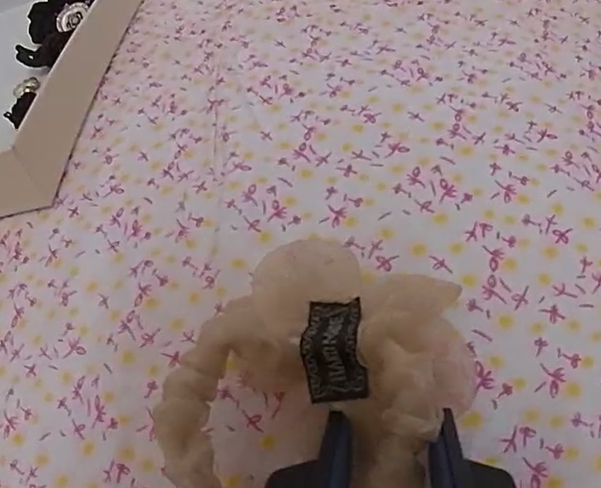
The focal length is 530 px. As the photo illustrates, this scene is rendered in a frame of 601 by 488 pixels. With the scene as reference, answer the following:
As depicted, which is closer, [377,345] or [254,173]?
[377,345]

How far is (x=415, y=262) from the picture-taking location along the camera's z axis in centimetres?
15.4

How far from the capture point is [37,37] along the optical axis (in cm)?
28.2

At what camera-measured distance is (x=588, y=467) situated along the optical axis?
0.357 feet

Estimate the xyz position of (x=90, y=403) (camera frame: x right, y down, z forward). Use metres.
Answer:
(-0.065, 0.046, 0.145)

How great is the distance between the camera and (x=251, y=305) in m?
0.135

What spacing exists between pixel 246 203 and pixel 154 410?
0.077 m

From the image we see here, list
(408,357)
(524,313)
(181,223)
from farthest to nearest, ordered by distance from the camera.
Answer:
(181,223) → (524,313) → (408,357)

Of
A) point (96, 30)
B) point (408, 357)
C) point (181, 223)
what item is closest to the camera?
point (408, 357)

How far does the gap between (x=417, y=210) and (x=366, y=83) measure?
7.1 cm

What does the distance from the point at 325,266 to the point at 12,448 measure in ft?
0.378

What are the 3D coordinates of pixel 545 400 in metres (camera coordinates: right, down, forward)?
(0.063, 0.041, 0.122)

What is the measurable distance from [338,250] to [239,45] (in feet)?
0.447

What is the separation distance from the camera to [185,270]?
6.57 inches

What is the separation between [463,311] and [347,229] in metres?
0.046

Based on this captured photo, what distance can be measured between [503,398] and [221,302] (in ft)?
0.282

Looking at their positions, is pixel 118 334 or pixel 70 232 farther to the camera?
pixel 70 232

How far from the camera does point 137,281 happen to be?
0.551ft

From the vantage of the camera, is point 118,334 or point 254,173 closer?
point 118,334

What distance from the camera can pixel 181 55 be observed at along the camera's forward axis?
0.803 feet

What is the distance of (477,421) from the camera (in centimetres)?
12.3

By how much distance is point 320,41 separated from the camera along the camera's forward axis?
232 mm

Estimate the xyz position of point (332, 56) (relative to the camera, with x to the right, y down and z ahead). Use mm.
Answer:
(12, -83, 224)
